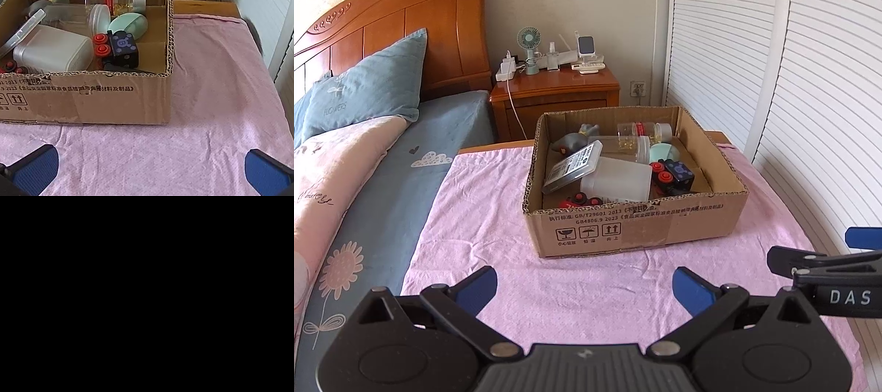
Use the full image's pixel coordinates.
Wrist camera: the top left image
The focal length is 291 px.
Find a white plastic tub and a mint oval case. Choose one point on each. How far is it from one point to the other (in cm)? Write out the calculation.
White plastic tub: pixel (54, 51), depth ≈ 32.5 cm
Mint oval case: pixel (128, 25), depth ≈ 39.0 cm
Offset across the image ≈ 9.2 cm
Depth offset = 39.0 − 32.5 = 6.5 cm
Straight-line distance = √(offset across the image² + depth offset²) = √(9.2² + 6.5²) = 11.3 cm
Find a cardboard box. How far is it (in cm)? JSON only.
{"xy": [69, 99], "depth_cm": 28.4}
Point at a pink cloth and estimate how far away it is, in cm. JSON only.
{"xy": [162, 157], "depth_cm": 29.0}
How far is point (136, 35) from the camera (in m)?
0.394
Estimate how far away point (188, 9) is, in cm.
49.2
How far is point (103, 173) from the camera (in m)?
0.278
